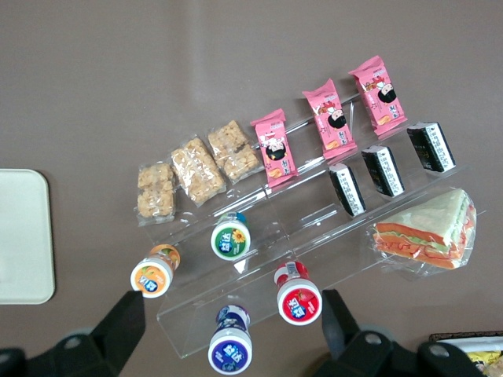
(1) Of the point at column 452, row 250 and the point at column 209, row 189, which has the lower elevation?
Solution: It's the point at column 209, row 189.
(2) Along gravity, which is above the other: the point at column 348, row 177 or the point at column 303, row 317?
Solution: It's the point at column 303, row 317.
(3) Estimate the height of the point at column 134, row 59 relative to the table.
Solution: It's 0 mm up.
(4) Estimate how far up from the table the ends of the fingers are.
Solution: The drop is 432 mm.
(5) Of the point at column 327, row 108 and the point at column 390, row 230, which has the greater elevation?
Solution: It's the point at column 390, row 230.
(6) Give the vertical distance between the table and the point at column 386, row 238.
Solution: Its height is 174 mm.
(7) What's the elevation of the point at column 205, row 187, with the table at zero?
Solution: Its height is 49 mm.
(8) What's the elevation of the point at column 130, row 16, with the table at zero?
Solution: It's 0 mm up.
